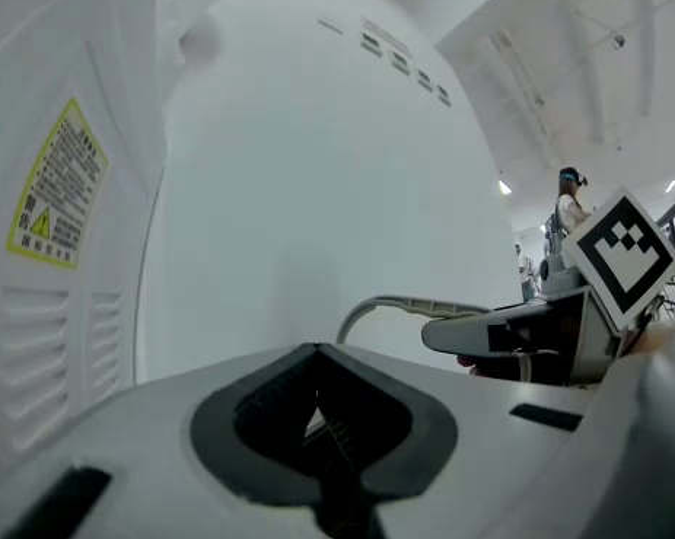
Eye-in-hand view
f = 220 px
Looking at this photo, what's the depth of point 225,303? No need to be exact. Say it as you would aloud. twenty-three centimetres
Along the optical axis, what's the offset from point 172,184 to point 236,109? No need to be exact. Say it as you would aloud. five centimetres
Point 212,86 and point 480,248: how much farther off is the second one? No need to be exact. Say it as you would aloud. thirty-eight centimetres
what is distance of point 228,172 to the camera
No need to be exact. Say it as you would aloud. twenty-five centimetres
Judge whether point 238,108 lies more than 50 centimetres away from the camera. no
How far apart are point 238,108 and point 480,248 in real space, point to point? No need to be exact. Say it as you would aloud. seventy-one centimetres
